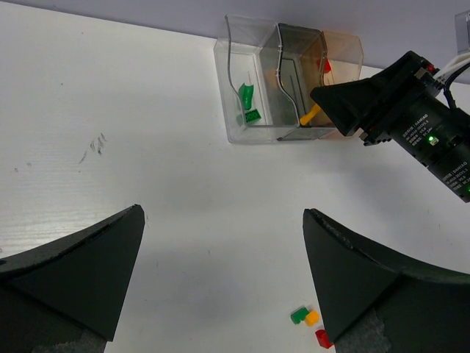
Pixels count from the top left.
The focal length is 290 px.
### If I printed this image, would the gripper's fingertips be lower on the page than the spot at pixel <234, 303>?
no

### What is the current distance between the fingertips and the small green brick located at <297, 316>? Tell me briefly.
approx 0.296 m

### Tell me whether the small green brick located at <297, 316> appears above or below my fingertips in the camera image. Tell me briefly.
In the camera image, the small green brick located at <297, 316> is below the fingertips.

